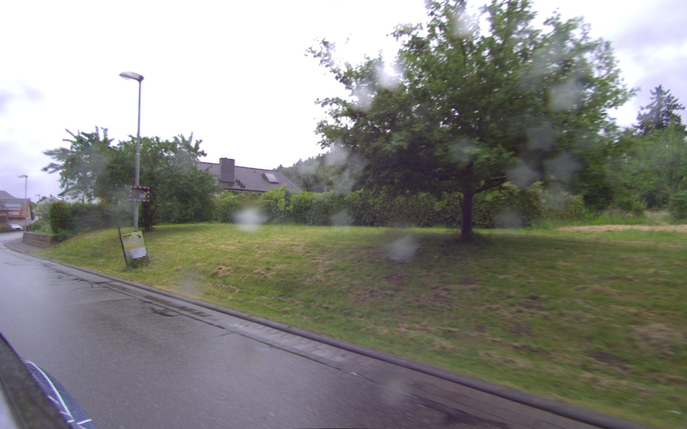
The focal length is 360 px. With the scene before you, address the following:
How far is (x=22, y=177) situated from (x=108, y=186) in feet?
96.0

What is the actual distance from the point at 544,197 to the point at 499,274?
8.11 metres

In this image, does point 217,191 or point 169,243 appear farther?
point 217,191

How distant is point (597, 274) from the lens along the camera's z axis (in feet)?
17.3

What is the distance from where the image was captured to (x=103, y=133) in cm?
1680

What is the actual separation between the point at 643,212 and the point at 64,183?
27443 millimetres

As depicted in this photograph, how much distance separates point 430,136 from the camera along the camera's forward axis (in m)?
6.33

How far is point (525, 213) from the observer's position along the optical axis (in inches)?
482

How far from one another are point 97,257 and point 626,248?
1817 cm

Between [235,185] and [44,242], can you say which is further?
[235,185]

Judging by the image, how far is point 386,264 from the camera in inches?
291

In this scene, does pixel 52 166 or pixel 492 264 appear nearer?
pixel 492 264

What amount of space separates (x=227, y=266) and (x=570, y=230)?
1025cm

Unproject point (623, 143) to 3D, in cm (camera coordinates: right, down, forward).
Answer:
(523, -125, 656)

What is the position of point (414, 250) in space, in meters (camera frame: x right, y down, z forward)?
(1.67, 0.78, 7.76)

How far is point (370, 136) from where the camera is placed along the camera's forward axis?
7230mm

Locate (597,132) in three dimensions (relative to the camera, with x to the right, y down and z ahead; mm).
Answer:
(4279, -1295, 5895)

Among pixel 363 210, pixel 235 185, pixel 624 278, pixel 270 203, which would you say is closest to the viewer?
pixel 624 278

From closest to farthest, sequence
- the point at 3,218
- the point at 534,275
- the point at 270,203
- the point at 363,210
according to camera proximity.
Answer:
1. the point at 534,275
2. the point at 363,210
3. the point at 270,203
4. the point at 3,218

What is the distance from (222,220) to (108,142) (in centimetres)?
940

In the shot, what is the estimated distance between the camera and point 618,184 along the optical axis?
20.5ft

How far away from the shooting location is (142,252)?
12012 millimetres

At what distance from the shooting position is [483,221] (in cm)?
1317
